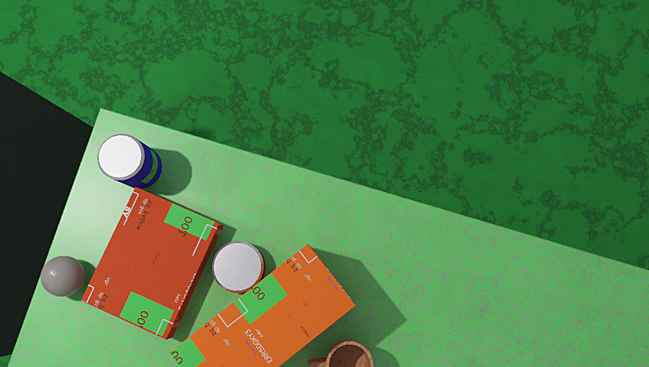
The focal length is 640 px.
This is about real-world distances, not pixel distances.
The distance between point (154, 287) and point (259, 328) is 21 cm.
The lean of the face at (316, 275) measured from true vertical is 90°.
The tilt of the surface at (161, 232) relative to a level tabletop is 0°.
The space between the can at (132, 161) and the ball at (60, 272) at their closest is 15 cm.
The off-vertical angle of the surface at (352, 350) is 90°.
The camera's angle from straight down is 8°.
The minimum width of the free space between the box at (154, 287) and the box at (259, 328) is 3 cm.
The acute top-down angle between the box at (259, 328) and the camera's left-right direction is 38°.
